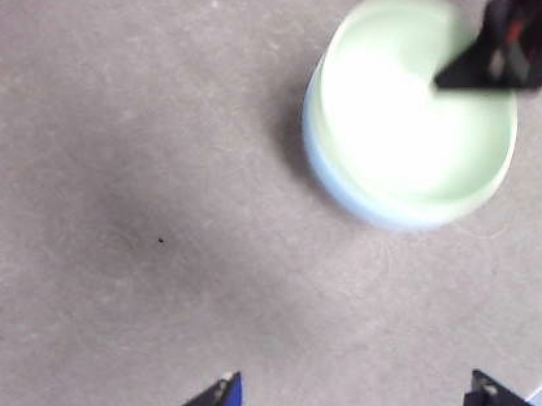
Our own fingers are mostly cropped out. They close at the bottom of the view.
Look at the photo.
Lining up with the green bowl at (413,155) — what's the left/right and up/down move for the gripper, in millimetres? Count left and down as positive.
-42, -2
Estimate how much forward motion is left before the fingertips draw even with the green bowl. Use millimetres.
312
